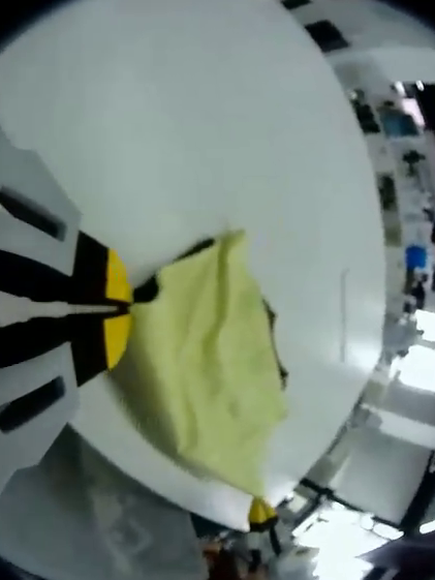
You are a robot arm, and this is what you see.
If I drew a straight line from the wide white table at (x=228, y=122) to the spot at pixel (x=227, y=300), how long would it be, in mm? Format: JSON {"answer_mm": 239}
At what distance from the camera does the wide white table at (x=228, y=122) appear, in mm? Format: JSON {"answer_mm": 233}
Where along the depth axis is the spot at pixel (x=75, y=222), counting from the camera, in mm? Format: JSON {"answer_mm": 63}
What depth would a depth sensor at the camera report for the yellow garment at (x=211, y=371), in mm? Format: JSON {"answer_mm": 247}
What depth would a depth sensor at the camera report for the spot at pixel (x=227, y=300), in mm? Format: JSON {"answer_mm": 247}
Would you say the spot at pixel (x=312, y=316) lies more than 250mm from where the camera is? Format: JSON {"answer": true}
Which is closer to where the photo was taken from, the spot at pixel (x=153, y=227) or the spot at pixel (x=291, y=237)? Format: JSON {"answer": "spot at pixel (x=153, y=227)"}
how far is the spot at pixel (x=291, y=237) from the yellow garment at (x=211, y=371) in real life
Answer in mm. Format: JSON {"answer_mm": 230}
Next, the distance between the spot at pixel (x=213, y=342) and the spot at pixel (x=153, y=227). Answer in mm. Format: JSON {"answer_mm": 138}
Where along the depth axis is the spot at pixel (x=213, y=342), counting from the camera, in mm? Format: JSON {"answer_mm": 243}
